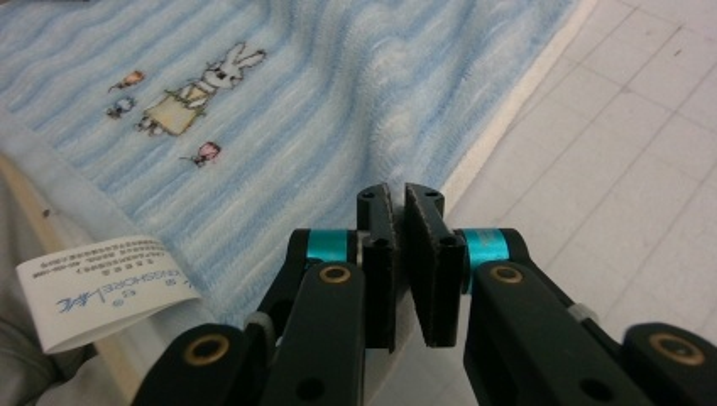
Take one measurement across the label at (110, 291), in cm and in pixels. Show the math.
True span ~ 2.6 cm
Edge pixels: (94, 244), (122, 327)
Apparent span = sqrt((122 - 94)**2 + (327 - 244)**2) = 88 px
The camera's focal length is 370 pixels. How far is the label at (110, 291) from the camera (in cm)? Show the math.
Distance from the camera = focal length * true span / apparent span = 370 * 2.6 / 88 = 10.9 cm
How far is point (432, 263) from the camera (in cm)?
7.4
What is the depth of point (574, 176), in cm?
12.6
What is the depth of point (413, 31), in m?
0.153
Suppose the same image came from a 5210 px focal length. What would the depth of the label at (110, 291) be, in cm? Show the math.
Distance from the camera = focal length * true span / apparent span = 5210 * 2.6 / 88 = 153.9 cm
